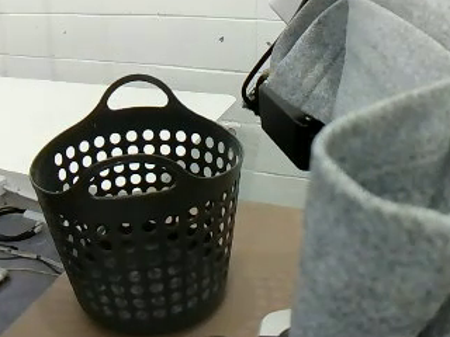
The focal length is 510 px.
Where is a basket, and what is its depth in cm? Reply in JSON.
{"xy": [118, 212], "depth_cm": 44.1}
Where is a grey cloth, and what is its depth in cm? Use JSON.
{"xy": [443, 308], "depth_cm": 7.5}
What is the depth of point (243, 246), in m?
0.721
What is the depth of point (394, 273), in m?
0.068
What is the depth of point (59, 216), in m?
0.464
